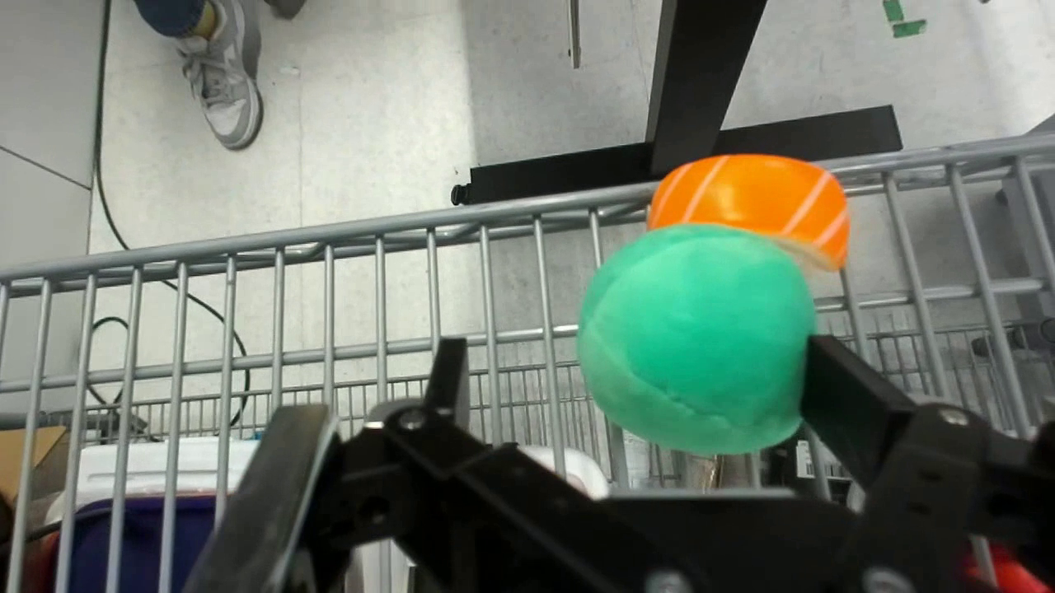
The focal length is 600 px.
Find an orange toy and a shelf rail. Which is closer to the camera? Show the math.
Orange toy: at (753, 201), depth ~ 17.5 cm
Shelf rail: at (347, 238), depth ~ 22.1 cm
Compare the depths: 17.5 < 22.1
Closer: orange toy
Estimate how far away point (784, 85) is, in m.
0.977
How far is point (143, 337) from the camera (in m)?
1.073
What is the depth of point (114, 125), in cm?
116.1
